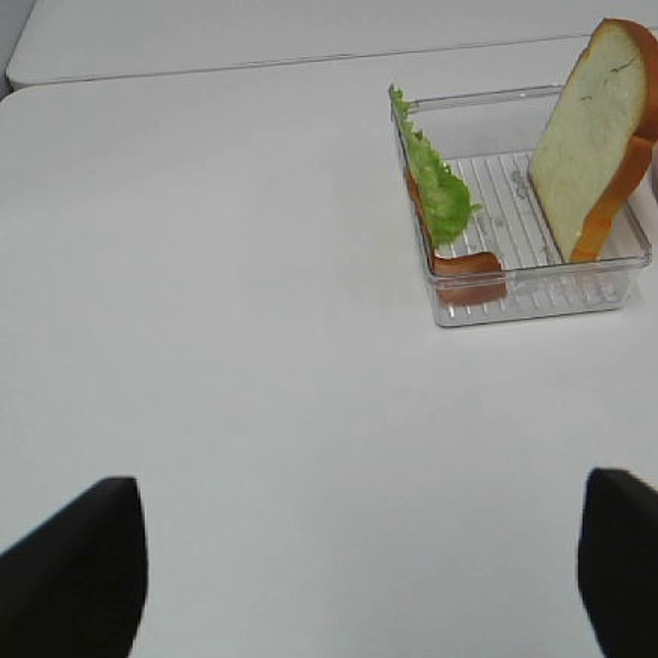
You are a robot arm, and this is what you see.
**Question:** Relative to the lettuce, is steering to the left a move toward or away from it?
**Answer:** away from

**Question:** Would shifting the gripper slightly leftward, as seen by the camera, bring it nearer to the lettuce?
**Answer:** no

